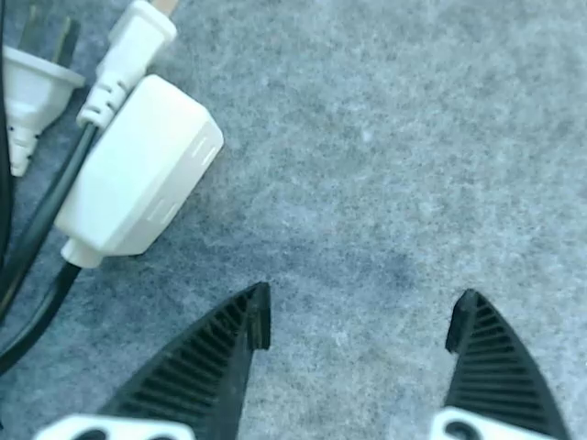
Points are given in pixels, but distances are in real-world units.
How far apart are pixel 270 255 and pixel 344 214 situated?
2.8 cm

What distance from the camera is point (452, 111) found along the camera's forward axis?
138mm

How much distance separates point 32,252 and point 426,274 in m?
0.112

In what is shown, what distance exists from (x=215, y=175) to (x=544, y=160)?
109 millimetres

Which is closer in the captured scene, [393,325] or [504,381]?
[504,381]

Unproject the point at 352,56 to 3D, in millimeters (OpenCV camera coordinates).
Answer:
(16, -55, 138)

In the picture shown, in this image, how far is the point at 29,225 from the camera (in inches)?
4.00

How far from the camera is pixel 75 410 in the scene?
129 millimetres

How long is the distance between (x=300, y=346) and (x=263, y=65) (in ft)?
0.304

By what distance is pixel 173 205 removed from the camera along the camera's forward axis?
0.122 m

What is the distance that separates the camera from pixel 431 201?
0.447 feet

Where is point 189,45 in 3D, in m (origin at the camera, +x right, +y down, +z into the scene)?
(-0.038, -0.058, 0.137)

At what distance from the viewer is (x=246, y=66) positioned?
0.451 feet

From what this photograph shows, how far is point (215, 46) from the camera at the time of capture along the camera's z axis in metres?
0.138

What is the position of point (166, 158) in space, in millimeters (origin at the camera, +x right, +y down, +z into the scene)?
(-35, -16, 107)

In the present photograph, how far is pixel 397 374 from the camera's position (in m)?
0.133

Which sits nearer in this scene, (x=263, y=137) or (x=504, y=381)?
(x=504, y=381)

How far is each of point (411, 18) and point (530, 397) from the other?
11.9 centimetres

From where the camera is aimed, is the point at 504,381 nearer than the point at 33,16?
Yes

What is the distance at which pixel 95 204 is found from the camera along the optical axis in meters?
0.105
